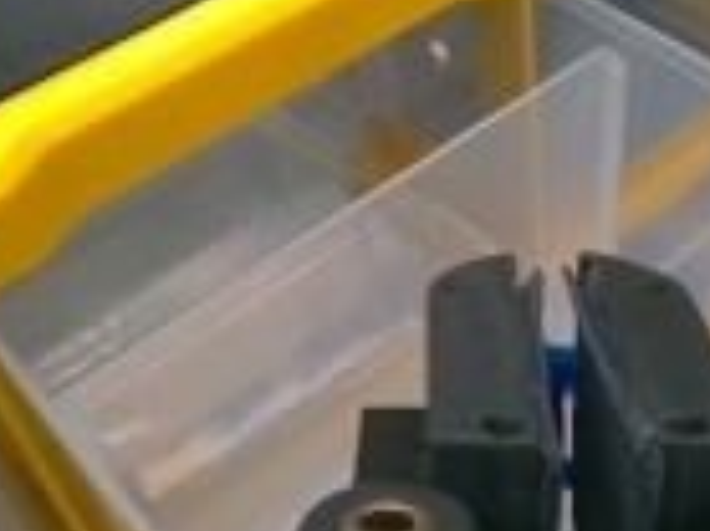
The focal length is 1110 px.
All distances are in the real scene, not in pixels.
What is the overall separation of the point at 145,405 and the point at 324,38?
66 mm

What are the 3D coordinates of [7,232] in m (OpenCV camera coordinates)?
(-0.048, -0.005, 0.159)

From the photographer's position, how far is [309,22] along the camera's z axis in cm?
18.0

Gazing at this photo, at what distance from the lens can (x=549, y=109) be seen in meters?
0.193

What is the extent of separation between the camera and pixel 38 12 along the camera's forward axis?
0.596 feet

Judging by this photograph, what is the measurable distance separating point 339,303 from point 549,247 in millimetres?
50

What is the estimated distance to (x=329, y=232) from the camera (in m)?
0.175

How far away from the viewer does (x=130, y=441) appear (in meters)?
0.177

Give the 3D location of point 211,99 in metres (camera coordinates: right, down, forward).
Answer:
(-0.022, -0.026, 0.175)

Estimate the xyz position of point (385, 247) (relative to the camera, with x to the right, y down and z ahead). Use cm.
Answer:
(0.5, -0.3, 18.5)

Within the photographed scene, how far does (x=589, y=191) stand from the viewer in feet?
0.700

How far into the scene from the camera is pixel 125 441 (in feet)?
0.576

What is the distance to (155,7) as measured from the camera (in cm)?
17.7

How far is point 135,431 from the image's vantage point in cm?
17.6
